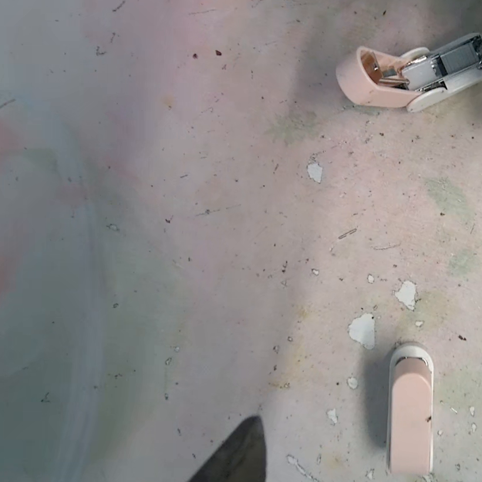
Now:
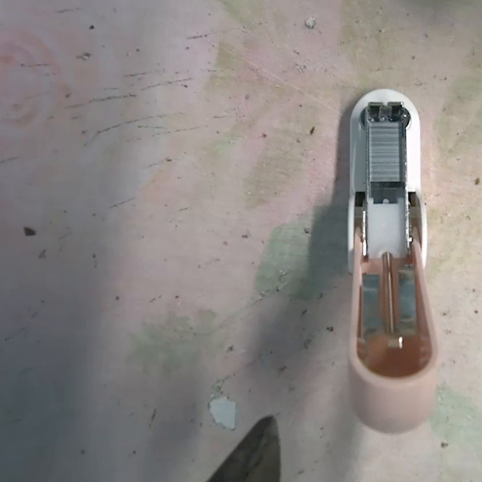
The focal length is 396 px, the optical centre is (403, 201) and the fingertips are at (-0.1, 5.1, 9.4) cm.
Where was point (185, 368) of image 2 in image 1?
[295, 144]
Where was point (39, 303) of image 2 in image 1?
[220, 94]
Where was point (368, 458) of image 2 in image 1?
[396, 213]
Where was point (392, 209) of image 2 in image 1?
[427, 62]
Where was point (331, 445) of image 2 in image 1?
[375, 202]
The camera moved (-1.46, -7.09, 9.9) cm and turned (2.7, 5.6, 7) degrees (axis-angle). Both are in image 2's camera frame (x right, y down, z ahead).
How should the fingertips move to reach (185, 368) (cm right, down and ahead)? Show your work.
Same point in image 1: (295, 144)
Lens distortion: small, but non-square pixels can throw off triangulation
Depth: about 14.8 cm
Right of the camera: about -8.1 cm
Down from the camera: about 5.8 cm
Offset = (right, down, depth) - fingertips = (-8.1, 5.8, 14.8) - (-0.1, 5.1, 9.4) = (-8.0, 0.7, 5.4) cm
Would closing now pinch that exact spot? no
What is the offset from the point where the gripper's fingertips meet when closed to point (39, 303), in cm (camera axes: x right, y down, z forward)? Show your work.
Same point in image 1: (220, 94)
Lens distortion: small, but non-square pixels can throw off triangulation
Depth: about 14.5 cm
Right of the camera: about -13.3 cm
Down from the camera: about 3.4 cm
Offset = (right, down, depth) - fingertips = (-13.3, 3.4, 14.5) - (-0.1, 5.1, 9.4) = (-13.2, -1.7, 5.1) cm
Would closing now pinch that exact spot? no
